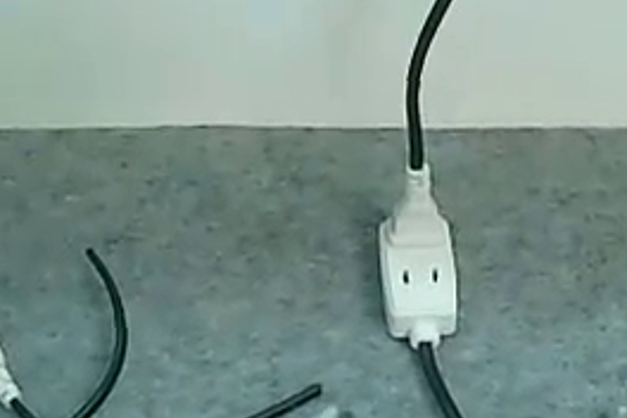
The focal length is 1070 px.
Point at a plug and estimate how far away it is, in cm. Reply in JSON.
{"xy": [416, 264], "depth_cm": 46.1}
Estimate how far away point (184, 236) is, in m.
0.491
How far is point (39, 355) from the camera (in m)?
0.442
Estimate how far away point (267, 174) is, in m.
0.519
